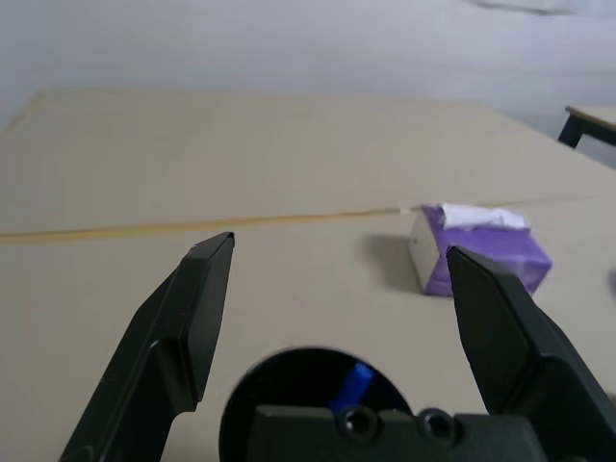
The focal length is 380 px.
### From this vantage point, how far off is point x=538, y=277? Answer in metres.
0.394m

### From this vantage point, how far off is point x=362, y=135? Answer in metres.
0.806m

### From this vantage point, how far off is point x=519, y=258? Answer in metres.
0.384m

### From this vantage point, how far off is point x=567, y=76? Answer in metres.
1.509m

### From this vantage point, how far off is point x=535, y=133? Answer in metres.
0.981m

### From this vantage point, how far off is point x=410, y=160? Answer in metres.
0.724m

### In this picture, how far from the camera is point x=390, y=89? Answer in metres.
1.243m

